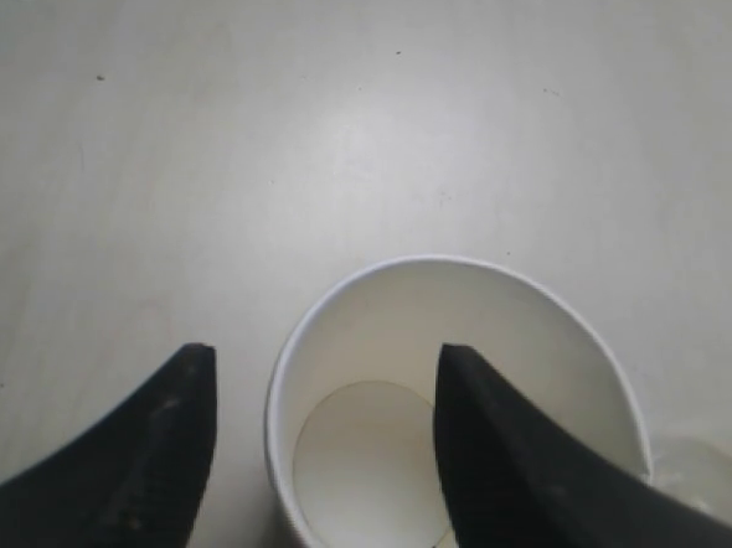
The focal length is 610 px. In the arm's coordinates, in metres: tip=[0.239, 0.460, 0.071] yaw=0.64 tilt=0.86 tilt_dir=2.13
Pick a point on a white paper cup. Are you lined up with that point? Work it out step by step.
White paper cup: at (366, 449)
Spot straight below the gripper: (299, 448)
Offset right in the picture ≈ 0.021 m
Offset up in the picture ≈ 0.000 m
Picture right, in the arm's axes = (cos(yaw), sin(yaw)) = (cos(0.64), sin(0.64)) = (0.802, 0.597)
Picture up, in the arm's axes = (-sin(yaw), cos(yaw)) = (-0.597, 0.802)
Move = offset right × picture right + offset up × picture up = 0.021 × (0.802, 0.597) + 0.000 × (-0.597, 0.802) = (0.017, 0.013) m
Target = tip + move = (0.239, 0.460) + (0.017, 0.013) = (0.256, 0.473) m
Distance to move = √(0.017² + 0.013²) = 0.021 m
Lined up (within 0.02 m)? 0.021 ≥ 0.02, so no
